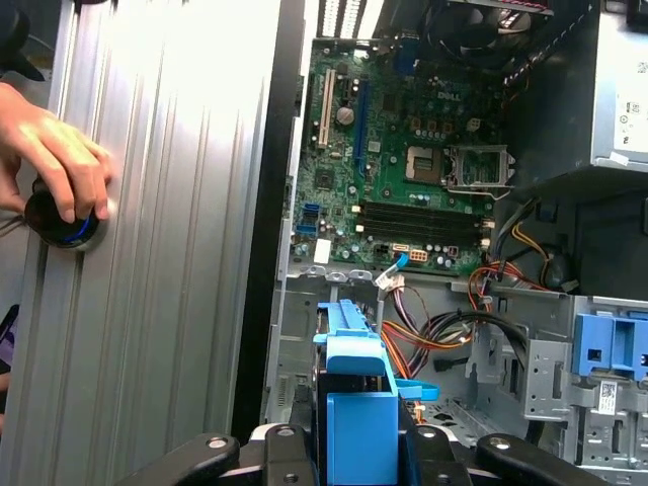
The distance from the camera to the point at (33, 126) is 385 millimeters.
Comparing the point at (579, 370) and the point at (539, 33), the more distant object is the point at (539, 33).
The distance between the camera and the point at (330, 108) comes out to 441 millimeters.
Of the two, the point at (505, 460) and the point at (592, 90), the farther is the point at (592, 90).
